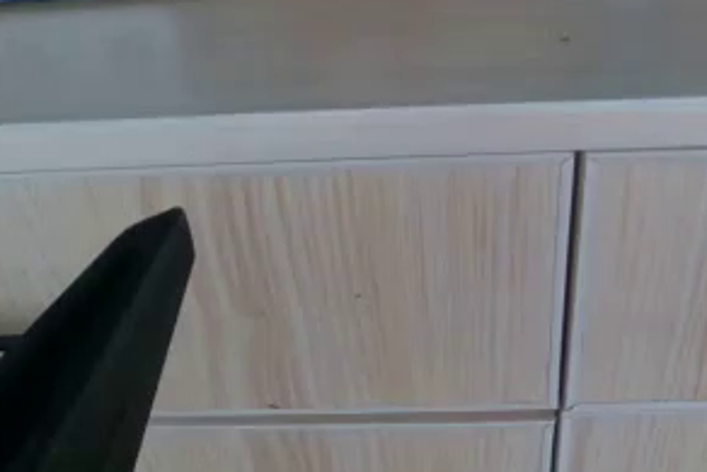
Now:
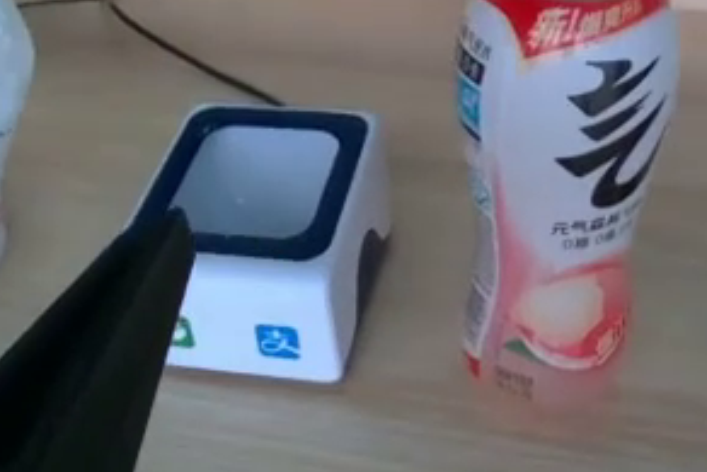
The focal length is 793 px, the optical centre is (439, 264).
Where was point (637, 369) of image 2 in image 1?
out of view
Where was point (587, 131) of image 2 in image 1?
out of view
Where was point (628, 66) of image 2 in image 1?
out of view
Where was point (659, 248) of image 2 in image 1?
out of view
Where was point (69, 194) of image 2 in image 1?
out of view
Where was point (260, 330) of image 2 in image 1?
out of view
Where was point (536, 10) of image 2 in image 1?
out of view
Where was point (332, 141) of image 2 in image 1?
out of view
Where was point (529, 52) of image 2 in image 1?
out of view
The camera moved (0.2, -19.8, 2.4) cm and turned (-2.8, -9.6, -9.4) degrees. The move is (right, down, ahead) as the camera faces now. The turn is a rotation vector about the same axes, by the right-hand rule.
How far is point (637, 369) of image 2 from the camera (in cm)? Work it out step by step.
Same point in image 1: out of view, so can't triangulate
Depth by eye ~ 32.9 cm
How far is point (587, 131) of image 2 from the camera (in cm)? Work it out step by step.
Same point in image 1: out of view, so can't triangulate
Depth by eye ~ 21.5 cm
